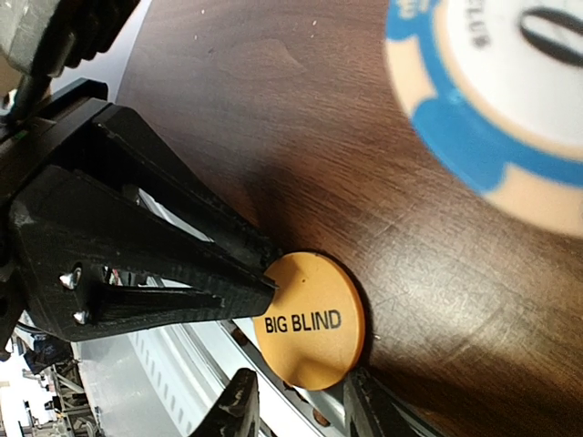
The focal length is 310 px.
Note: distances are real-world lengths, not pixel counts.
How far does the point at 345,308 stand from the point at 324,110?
0.067 meters

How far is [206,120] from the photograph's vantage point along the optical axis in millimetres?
159

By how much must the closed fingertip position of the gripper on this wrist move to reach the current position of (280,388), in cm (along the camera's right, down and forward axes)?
(-0.8, 1.5, 2.0)

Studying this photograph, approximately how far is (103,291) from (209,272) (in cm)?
4.5

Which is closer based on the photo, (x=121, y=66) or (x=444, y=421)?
(x=444, y=421)

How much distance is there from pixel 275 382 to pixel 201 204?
0.077 meters

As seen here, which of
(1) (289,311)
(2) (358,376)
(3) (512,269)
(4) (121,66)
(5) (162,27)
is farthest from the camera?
(4) (121,66)

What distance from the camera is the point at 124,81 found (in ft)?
1.002

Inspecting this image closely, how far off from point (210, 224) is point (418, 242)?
6.4 centimetres

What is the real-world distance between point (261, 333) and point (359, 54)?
10.7 cm

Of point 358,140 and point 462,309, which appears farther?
point 358,140

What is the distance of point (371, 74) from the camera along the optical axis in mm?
92

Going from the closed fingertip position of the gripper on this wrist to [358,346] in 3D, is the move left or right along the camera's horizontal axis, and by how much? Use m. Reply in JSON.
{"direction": "right", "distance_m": 0.017}

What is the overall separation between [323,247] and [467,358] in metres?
0.057

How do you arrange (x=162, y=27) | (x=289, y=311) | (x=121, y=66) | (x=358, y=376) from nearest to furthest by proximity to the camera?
(x=358, y=376) → (x=289, y=311) → (x=162, y=27) → (x=121, y=66)

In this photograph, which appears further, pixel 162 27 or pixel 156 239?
pixel 162 27

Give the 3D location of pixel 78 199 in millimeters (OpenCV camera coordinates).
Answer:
(-52, -4, 62)

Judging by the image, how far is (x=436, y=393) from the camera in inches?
2.81

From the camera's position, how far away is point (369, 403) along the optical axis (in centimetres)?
6.7

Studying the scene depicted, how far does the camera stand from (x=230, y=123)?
14.2 centimetres

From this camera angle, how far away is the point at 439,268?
0.075 m

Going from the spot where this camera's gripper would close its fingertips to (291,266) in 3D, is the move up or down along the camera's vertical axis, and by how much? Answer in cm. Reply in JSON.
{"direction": "up", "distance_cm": 3.8}

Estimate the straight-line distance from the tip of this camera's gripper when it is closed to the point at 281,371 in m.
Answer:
0.013

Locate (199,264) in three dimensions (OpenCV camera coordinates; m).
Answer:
(-0.026, 0.013, 0.079)

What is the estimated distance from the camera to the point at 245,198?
0.131 meters

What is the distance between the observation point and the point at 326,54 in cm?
10.5

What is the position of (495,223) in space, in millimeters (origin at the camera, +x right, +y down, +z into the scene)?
(49, 2, 66)
